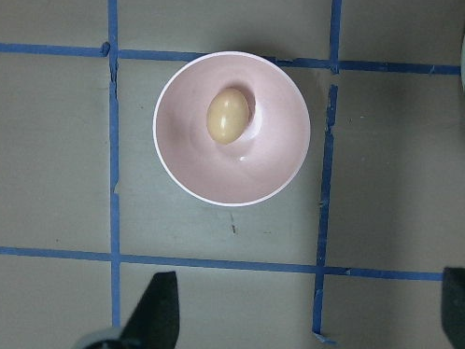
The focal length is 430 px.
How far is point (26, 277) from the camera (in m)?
0.511
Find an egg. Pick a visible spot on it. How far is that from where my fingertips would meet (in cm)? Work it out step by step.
Where the fingertips would meet: at (306, 281), depth ~ 16.0 cm
Egg: at (227, 116), depth ~ 43.2 cm
Ahead = object depth - fingertip depth = 43.2 - 16.0 = 27.2 cm
Right of the fingertips ~ -5.8 cm
Down from the fingertips ~ -6.8 cm
Straight-line distance = sqrt(ahead**2 + right**2 + down**2) = sqrt(27.2**2 + (-5.8)**2 + (-6.8)**2) = 28.6 cm
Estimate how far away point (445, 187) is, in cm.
48.0
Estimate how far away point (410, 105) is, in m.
0.465
